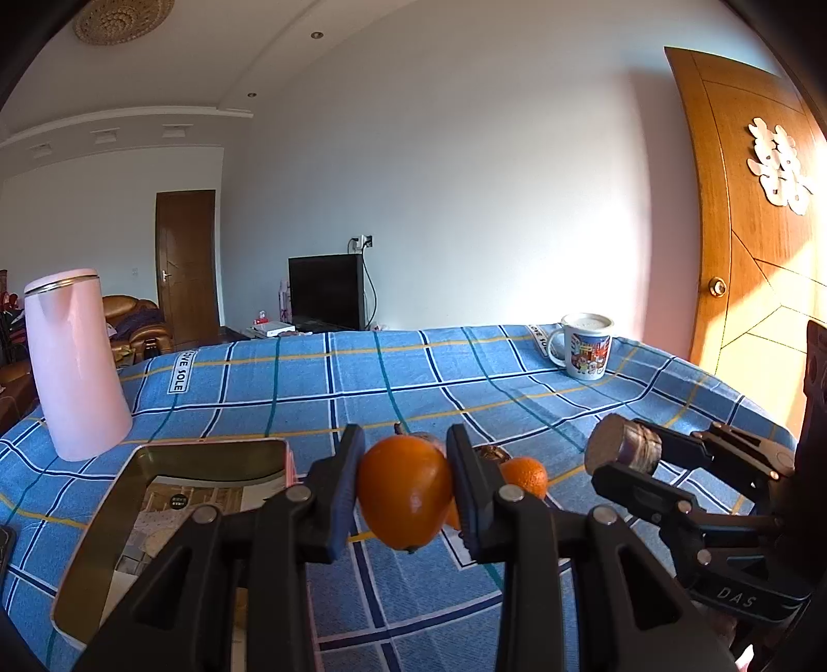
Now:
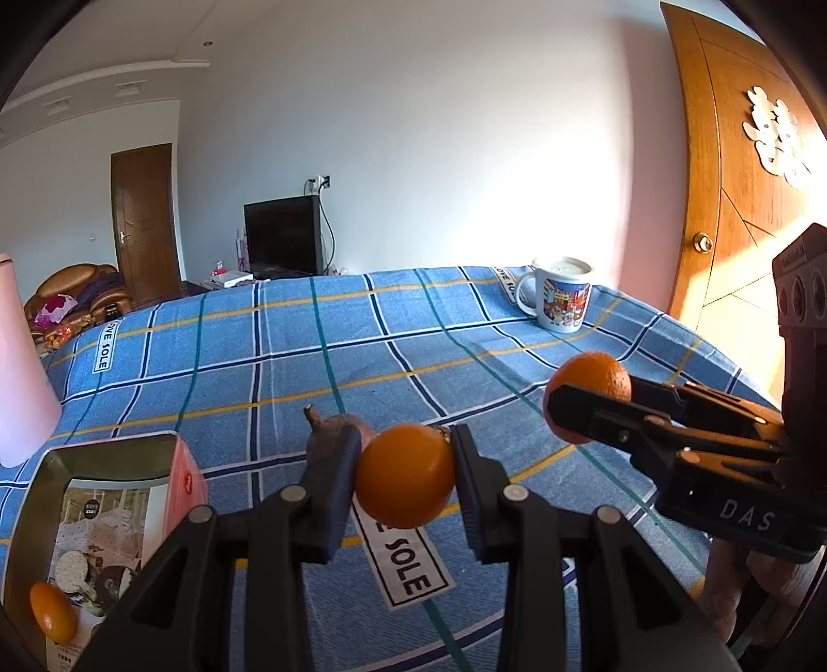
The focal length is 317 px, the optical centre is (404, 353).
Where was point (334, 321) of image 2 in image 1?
[396, 369]
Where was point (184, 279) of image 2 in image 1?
[223, 325]
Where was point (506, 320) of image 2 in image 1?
[539, 371]
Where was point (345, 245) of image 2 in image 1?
[385, 304]
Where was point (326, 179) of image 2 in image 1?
[369, 238]
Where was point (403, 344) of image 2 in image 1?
[455, 389]
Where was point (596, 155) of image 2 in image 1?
[617, 213]
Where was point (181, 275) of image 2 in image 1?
[220, 320]
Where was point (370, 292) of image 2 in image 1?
[425, 346]
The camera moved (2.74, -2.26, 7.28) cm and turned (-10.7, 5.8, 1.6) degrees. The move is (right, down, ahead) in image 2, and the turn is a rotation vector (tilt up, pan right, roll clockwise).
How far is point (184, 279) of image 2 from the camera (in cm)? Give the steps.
Match in image 1: (223, 325)
Lens distortion: too large to triangulate
Estimated depth ≈ 351.6 cm
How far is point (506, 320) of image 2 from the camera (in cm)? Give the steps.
Match in image 1: (539, 371)
Lens distortion: too large to triangulate
Estimated depth ≈ 44.9 cm
